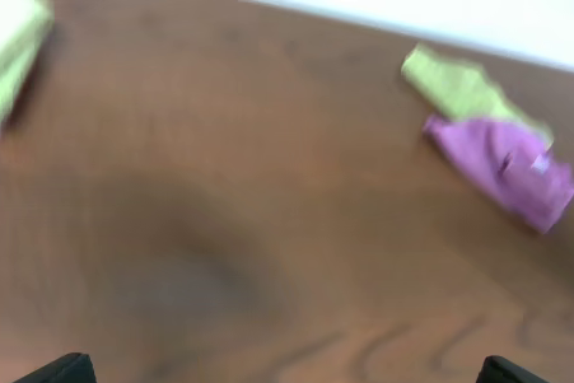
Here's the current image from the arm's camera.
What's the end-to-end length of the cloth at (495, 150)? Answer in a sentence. I'd guess 0.200 meters.
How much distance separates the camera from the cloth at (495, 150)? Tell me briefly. 0.604 meters.
